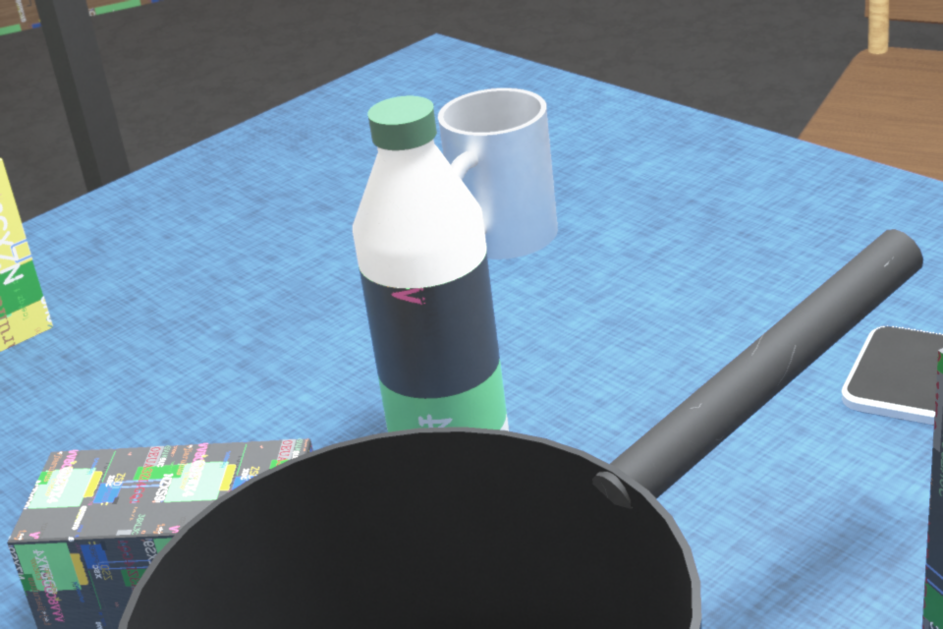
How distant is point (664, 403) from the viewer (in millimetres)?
795

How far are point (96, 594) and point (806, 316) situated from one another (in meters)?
0.321

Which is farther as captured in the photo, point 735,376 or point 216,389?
point 216,389

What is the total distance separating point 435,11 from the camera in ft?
12.627

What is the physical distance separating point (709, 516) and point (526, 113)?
1.083 feet

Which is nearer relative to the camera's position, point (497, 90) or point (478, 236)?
point (478, 236)

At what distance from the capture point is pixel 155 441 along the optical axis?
0.817 metres

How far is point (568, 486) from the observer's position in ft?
1.935

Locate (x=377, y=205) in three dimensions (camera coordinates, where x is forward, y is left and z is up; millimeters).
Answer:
(697, 43, 50)

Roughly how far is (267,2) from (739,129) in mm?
3154

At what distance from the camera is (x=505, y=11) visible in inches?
149.37

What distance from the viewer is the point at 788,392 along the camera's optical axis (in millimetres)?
790

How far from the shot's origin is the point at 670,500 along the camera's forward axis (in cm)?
72.8

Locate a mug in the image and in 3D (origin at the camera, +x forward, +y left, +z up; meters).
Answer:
(504,166), at (0.907, -0.020, 0.088)

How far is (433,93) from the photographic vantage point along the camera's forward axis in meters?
1.166

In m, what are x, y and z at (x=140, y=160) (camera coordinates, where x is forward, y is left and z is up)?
(3.287, 0.713, 0.332)

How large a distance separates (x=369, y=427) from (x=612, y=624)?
0.234 meters

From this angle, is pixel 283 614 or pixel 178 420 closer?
pixel 283 614
